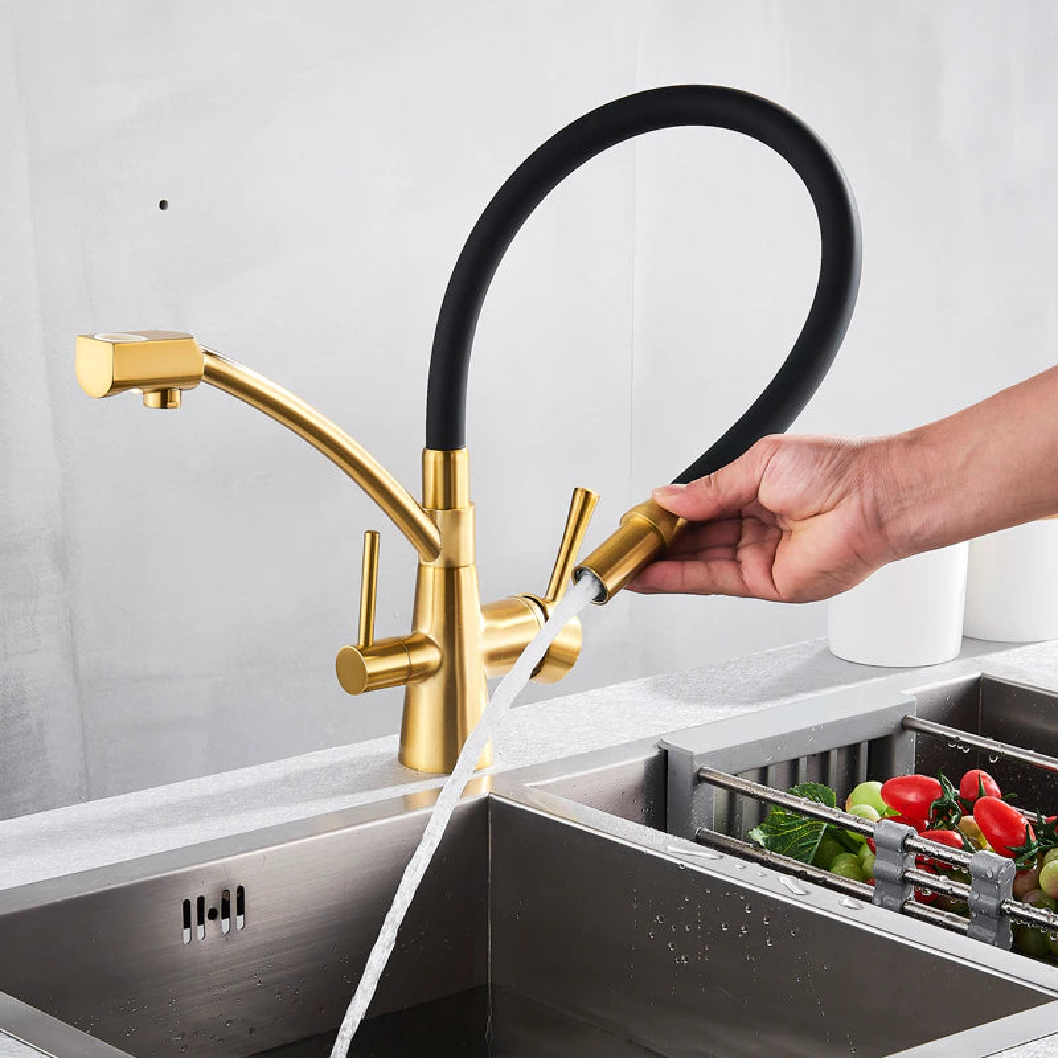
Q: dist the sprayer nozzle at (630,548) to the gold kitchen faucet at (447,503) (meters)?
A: 0.16m.
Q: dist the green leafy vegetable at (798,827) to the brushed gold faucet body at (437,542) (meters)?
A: 0.27m.
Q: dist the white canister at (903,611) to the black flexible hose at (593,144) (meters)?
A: 0.43m.
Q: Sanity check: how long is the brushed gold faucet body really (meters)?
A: 0.34m.
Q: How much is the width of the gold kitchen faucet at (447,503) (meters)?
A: 0.30m.
